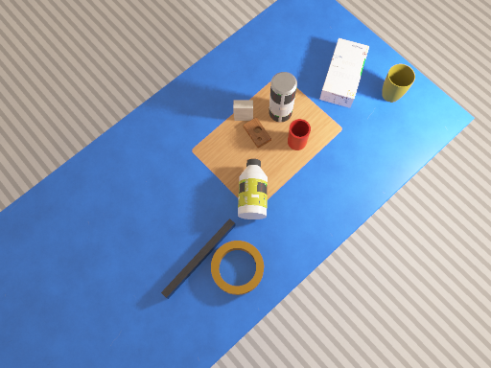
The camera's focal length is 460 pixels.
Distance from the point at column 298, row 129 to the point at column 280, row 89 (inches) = 5
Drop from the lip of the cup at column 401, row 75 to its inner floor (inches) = 3
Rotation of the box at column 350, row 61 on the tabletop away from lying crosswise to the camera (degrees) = 72
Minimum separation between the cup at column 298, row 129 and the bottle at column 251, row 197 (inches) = 3
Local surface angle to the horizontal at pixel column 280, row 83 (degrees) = 1
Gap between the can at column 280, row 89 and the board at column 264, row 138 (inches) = 1
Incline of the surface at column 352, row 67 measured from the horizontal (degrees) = 0
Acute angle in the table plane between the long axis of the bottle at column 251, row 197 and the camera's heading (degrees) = 5
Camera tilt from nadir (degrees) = 18
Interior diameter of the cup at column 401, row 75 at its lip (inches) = 2
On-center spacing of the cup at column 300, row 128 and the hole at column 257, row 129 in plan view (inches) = 4
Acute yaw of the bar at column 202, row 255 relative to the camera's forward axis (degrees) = 45
